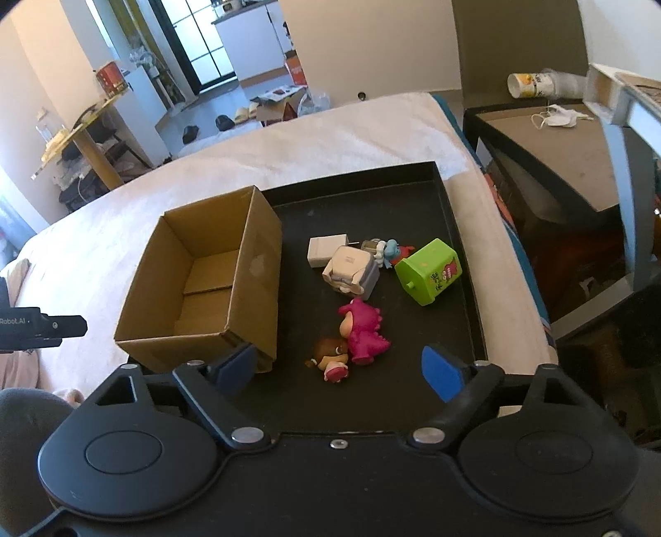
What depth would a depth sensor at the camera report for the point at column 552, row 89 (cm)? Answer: 48.5cm
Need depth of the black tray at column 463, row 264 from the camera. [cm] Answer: 30.0cm
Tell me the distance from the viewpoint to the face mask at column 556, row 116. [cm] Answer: 46.5cm
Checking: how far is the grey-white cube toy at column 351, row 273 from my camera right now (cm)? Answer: 30.3cm
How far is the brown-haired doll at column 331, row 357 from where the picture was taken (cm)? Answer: 27.1cm
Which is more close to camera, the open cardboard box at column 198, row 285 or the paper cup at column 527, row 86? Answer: the open cardboard box
